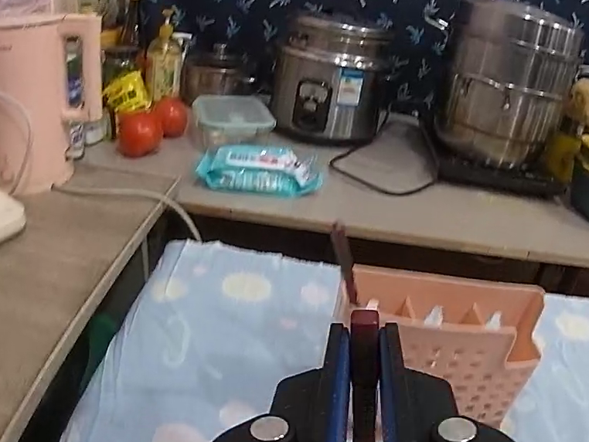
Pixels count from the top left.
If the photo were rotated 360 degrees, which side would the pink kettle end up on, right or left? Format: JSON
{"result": "left"}

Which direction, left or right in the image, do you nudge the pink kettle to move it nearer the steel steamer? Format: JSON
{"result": "right"}

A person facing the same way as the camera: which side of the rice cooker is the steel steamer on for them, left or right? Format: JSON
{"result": "right"}

